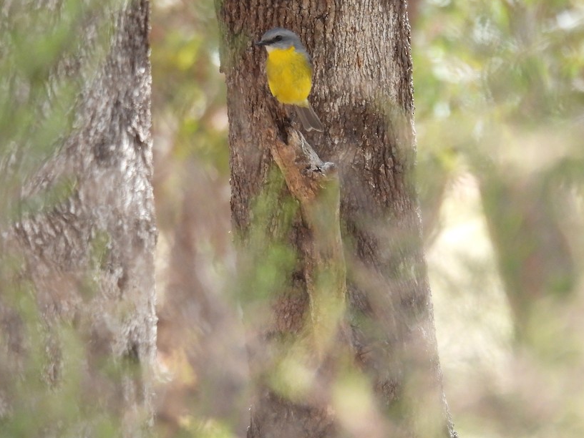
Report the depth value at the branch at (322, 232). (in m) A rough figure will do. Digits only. 1.3
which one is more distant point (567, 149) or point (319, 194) point (319, 194)
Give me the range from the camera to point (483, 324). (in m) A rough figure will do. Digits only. 0.8
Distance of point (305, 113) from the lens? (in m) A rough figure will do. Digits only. 1.4
